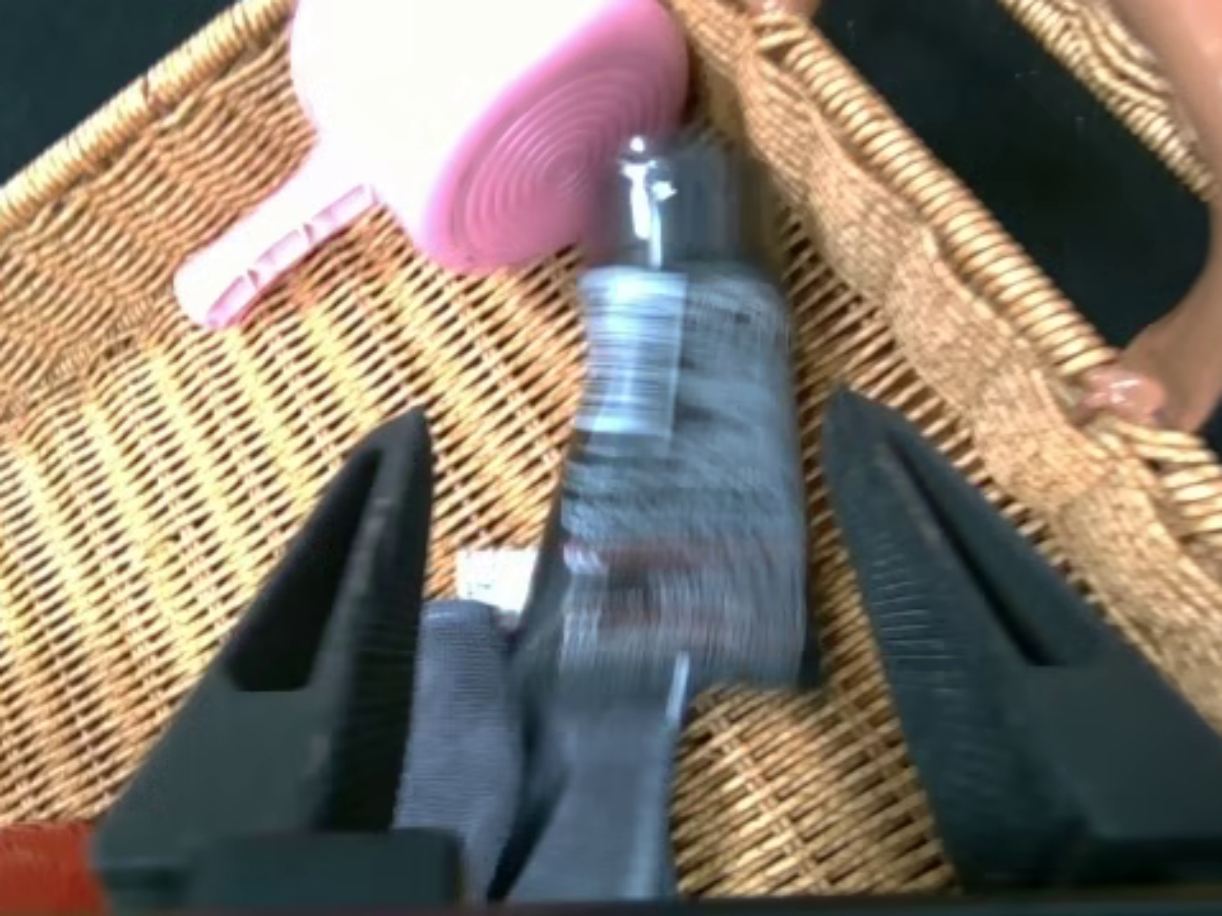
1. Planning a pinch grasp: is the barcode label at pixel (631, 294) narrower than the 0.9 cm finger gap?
no
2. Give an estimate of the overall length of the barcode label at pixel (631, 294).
4.0 cm
